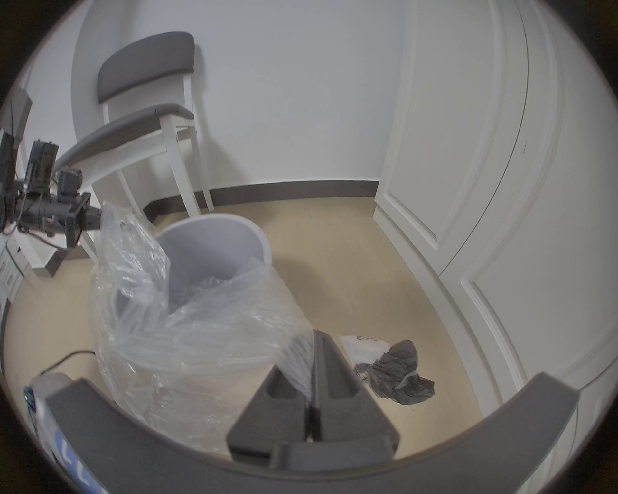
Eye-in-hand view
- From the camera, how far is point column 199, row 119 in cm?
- 47.4 cm
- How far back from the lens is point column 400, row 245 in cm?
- 53.1 cm
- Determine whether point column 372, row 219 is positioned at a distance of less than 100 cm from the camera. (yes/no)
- Yes
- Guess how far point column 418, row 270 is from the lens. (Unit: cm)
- 45.2 cm
